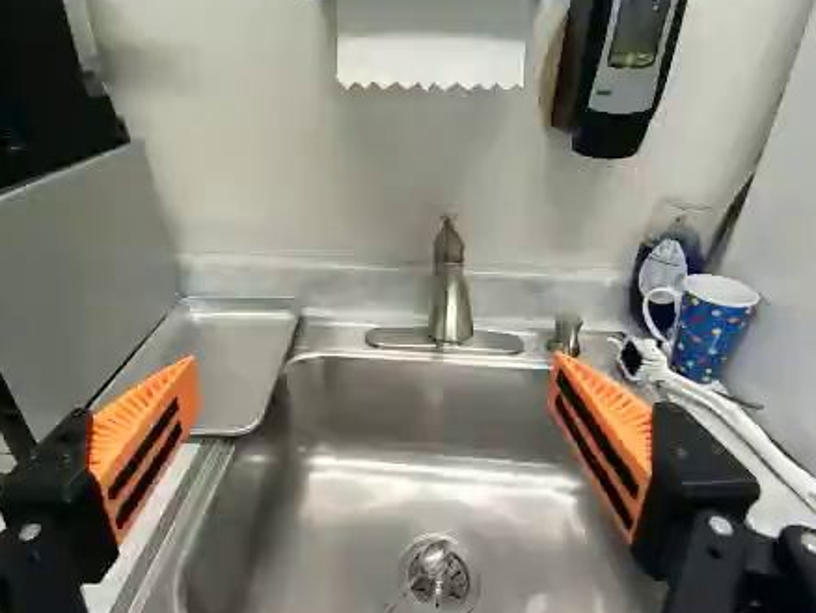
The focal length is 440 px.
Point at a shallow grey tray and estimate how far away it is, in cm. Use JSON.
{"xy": [239, 340], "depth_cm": 75.2}
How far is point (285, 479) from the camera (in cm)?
71.8
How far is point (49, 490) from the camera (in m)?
0.106
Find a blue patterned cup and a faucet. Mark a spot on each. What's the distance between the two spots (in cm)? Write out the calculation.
Blue patterned cup: pixel (716, 306), depth ≈ 58.3 cm
Faucet: pixel (451, 319), depth ≈ 68.2 cm
Difference in the image plane ≈ 33.3 cm
Depth difference = 68.2 − 58.3 = 9.9 cm
Distance = √(difference in the image plane² + depth difference²) = √(33.3² + 9.9²) = 34.7 cm
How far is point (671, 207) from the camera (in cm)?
65.6
